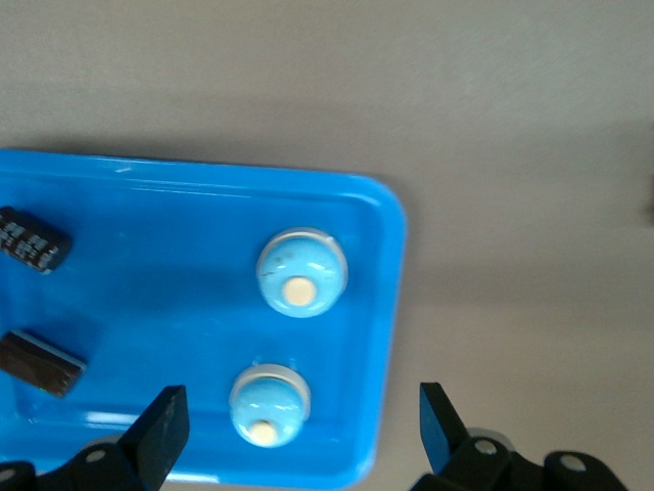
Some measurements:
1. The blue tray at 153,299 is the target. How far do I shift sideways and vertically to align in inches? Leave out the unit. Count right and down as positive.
[-4.9, -0.1]
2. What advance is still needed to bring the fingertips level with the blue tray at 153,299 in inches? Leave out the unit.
5.8
